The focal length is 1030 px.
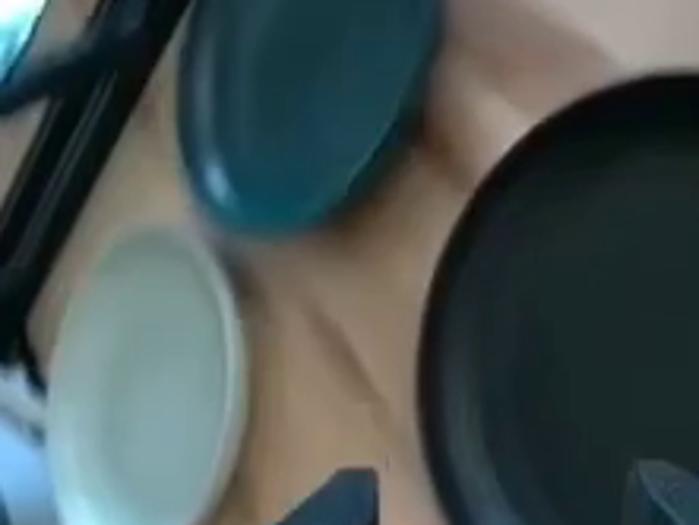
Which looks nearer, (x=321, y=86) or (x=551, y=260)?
(x=551, y=260)

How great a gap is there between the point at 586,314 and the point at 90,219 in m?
0.42

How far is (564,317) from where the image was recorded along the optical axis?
0.39 meters

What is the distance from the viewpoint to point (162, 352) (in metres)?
0.60

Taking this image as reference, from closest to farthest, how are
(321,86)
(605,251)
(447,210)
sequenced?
1. (605,251)
2. (447,210)
3. (321,86)

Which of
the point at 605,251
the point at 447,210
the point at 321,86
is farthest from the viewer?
the point at 321,86

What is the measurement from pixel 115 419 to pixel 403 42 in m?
0.30

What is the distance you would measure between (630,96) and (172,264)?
1.024 ft

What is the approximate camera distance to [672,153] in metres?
0.36

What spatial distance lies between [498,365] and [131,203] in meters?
0.34

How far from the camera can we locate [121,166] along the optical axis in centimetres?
68.6

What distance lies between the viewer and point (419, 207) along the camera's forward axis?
1.528ft

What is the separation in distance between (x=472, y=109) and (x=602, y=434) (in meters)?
0.16

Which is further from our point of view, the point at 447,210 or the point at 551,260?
the point at 447,210

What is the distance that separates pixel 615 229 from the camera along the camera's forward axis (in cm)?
37.6

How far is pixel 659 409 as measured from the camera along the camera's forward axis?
350 millimetres

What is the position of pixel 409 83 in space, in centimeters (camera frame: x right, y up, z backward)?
(2.6, 7.5, -44.1)

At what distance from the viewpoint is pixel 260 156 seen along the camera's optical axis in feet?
1.79

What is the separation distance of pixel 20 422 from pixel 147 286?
0.510 ft

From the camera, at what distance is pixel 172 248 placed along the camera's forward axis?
1.929 ft

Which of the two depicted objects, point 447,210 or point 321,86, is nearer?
point 447,210

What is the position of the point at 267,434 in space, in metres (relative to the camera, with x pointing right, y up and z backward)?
(-0.041, -0.088, -0.520)

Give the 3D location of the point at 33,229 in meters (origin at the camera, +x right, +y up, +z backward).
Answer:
(-0.220, 0.022, -0.732)
